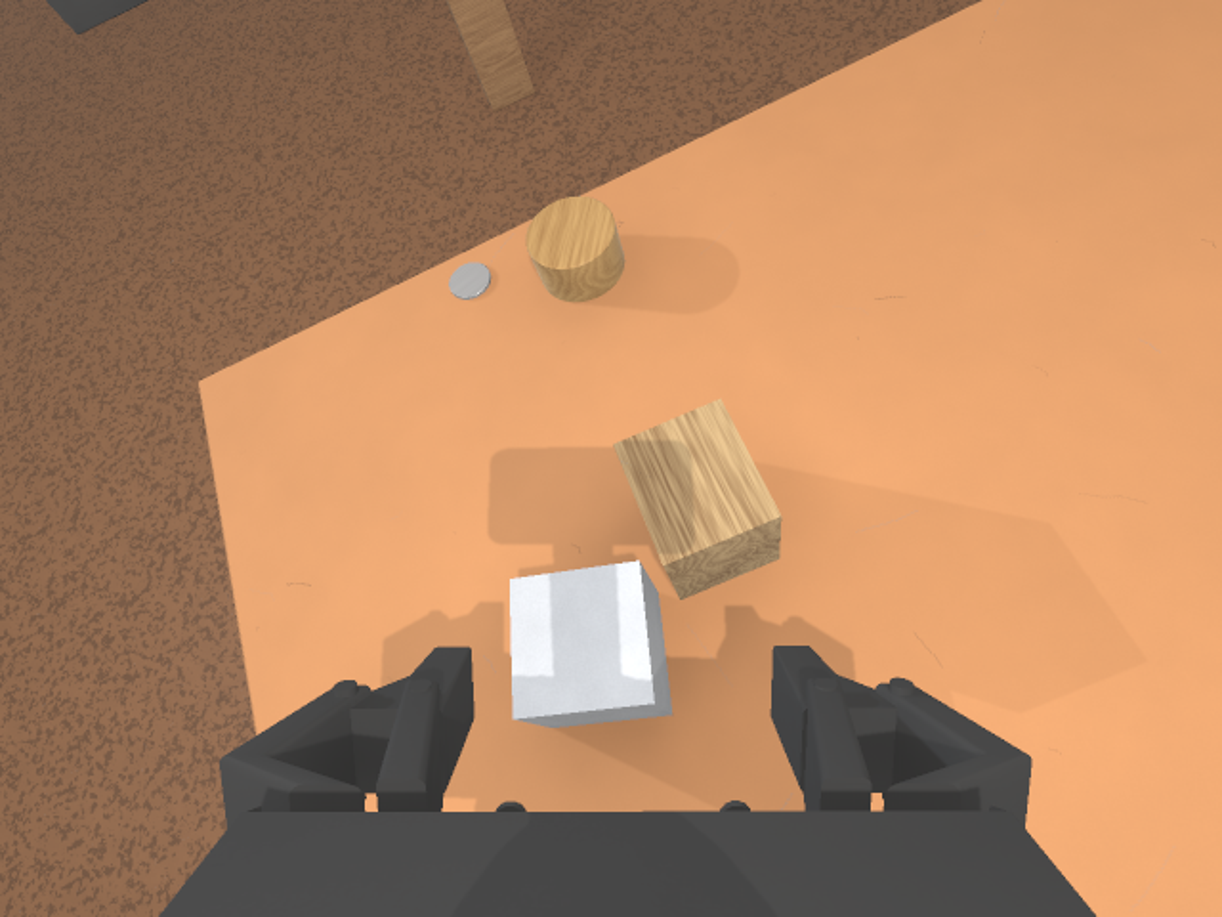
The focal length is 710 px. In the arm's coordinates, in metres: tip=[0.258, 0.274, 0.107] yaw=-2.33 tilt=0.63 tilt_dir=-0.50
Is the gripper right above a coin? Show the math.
Coin: at (470, 281)
Going straight down, the gripper lands at: (649, 700)
Offset right in the image ≈ -0.087 m
Offset up in the image ≈ 0.196 m
Image right, in the arm's axes = (cos(yaw), sin(yaw)) = (cos(-2.33), sin(-2.33)) = (-0.688, -0.725)
Image up, in the arm's axes = (-sin(yaw), cos(yaw)) = (0.725, -0.688)
Move = offset right * image right + offset up * image up = -0.087 * (-0.688, -0.725) + 0.196 * (0.725, -0.688) = (0.202, -0.072) m
New position = tip + move = (0.258, 0.274) + (0.202, -0.072) = (0.460, 0.202) m
Length of the move = sqrt(0.202^2 + (-0.072)^2) = 0.214 m
Lined up (within 0.02 m)? 0.214 >= 0.02, so no
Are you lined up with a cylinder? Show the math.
Cylinder: at (575, 249)
Going straight down, the gripper lands at: (649, 700)
Offset right in the image ≈ -0.029 m
Offset up in the image ≈ 0.186 m
Image right, in the arm's axes = (cos(yaw), sin(yaw)) = (cos(-2.33), sin(-2.33)) = (-0.688, -0.725)
Image up, in the arm's axes = (-sin(yaw), cos(yaw)) = (0.725, -0.688)
Move = offset right * image right + offset up * image up = -0.029 * (-0.688, -0.725) + 0.186 * (0.725, -0.688) = (0.155, -0.107) m
New position = tip + move = (0.258, 0.274) + (0.155, -0.107) = (0.413, 0.167) m
Length of the move = sqrt(0.155^2 + (-0.107)^2) = 0.188 m
Lined up (within 0.02 m)? 0.188 >= 0.02, so no
